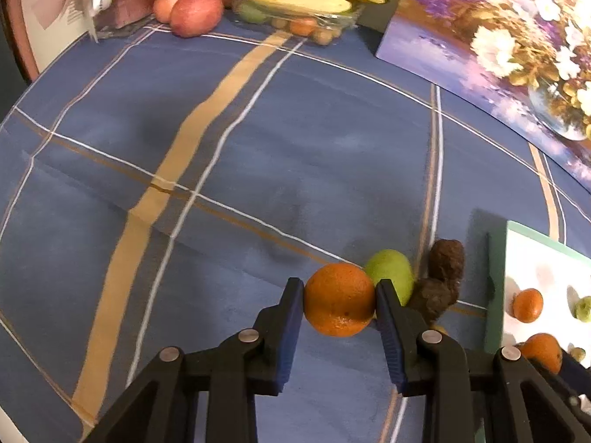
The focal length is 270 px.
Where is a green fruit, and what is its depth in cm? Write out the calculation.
Position in the image: (386, 264)
Edge pixels: (371, 257), (412, 287)
Size in pixels = sqrt((412 - 371)^2 + (287 - 257)^2) = 51 px
Actual size ≈ 3.6 cm
Depth = focal length * actual size / size in pixels = 270 * 3.6 / 51 = 19.1 cm
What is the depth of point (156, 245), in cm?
16.7
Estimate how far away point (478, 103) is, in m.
0.344
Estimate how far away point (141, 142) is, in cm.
19.4
